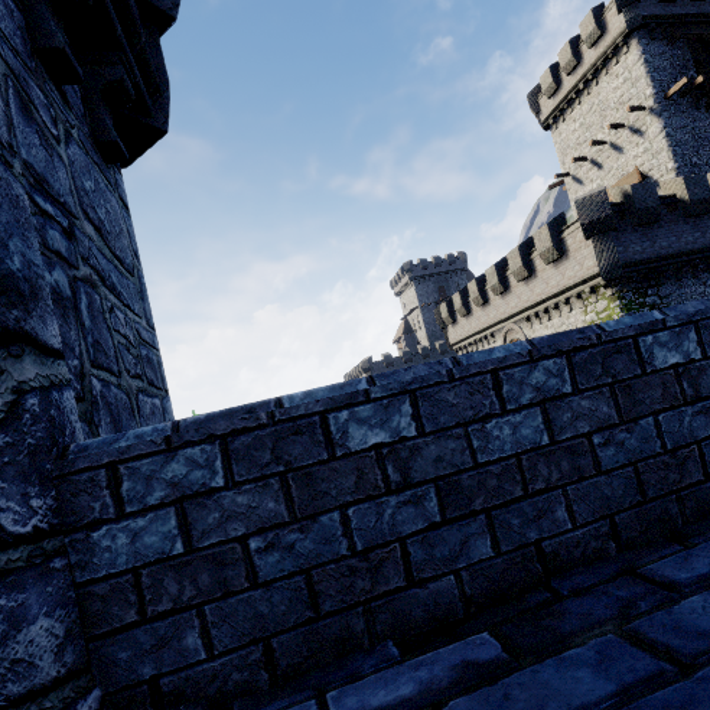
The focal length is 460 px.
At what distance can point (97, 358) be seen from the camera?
2970mm

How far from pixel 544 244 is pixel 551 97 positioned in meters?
20.7

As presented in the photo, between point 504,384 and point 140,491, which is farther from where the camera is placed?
point 504,384

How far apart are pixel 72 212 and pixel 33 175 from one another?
50 centimetres

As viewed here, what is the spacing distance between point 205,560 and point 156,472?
0.36 metres

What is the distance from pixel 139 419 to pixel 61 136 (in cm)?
199

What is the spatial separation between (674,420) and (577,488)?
61 cm

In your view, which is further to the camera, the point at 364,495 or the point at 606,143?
the point at 606,143

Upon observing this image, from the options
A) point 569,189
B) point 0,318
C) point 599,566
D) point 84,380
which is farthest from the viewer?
point 569,189

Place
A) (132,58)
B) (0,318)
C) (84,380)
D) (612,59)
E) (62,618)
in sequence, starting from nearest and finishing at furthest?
(62,618)
(0,318)
(84,380)
(132,58)
(612,59)

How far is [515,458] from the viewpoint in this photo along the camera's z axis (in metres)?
1.92

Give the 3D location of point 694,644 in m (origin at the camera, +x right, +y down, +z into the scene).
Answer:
(0.99, 0.84, 1.24)

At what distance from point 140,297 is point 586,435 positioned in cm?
401

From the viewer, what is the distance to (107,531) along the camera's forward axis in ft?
5.45

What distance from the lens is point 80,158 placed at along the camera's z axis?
3.65 meters

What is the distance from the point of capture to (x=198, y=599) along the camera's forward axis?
166 centimetres

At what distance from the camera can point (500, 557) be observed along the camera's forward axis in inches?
72.7

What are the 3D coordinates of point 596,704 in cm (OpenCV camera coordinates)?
(64, 92, 113)

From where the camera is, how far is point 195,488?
1722 millimetres

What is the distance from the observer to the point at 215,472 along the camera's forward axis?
1.74 metres

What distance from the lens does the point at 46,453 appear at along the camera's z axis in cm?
167

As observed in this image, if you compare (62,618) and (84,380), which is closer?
(62,618)

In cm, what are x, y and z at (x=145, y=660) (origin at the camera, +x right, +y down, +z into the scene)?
(-71, 106, 161)
